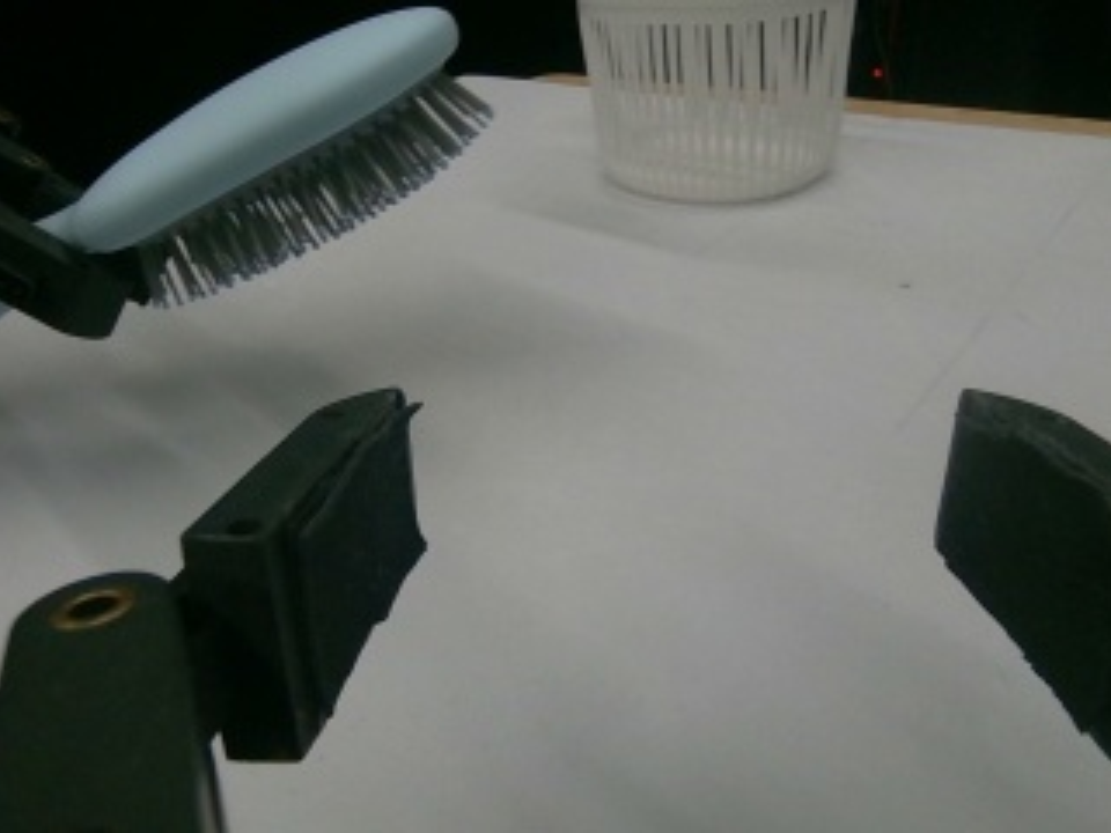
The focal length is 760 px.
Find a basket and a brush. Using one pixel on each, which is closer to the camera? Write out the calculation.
Basket: pixel (716, 74), depth ≈ 32.3 cm
Brush: pixel (317, 140), depth ≈ 20.0 cm
Compare the depths: 20.0 < 32.3
Closer to the camera: brush
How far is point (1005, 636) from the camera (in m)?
0.160
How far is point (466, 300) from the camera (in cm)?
31.0
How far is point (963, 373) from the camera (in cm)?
23.6
